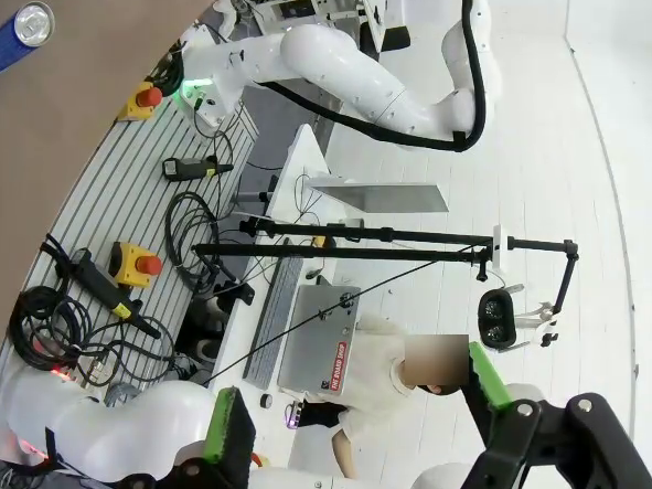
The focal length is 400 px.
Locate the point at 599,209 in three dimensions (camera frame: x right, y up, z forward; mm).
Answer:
(1768, 258, 2162)

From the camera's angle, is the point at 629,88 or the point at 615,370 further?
the point at 629,88

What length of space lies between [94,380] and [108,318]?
0.105 meters

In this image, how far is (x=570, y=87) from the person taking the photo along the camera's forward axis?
8.878 ft

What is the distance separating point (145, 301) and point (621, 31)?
444.9 cm

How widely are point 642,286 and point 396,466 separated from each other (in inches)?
69.14

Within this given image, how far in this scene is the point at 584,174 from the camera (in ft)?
7.580

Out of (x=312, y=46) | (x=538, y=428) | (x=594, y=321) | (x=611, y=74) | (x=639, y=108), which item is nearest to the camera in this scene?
(x=538, y=428)

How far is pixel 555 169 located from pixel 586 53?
1.780 m

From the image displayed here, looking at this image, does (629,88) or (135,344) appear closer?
(135,344)

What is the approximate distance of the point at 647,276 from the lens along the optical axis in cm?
184.4

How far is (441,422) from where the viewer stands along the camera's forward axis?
1610 millimetres

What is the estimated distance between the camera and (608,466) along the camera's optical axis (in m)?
0.065

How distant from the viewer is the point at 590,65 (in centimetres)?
288.0

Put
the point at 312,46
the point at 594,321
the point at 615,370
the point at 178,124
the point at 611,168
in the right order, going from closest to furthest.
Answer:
1. the point at 312,46
2. the point at 178,124
3. the point at 615,370
4. the point at 594,321
5. the point at 611,168

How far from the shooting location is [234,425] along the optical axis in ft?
0.385

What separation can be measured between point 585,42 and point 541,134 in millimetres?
1719

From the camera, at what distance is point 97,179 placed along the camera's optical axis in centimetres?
54.3

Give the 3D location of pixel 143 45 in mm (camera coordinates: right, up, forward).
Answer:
(-266, 295, 496)

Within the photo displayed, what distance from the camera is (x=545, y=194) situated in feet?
7.527

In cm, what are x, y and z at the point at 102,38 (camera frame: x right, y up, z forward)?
(-30.1, 28.3, 43.1)

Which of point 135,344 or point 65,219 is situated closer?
point 65,219

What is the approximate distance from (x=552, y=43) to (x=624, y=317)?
2.673 m
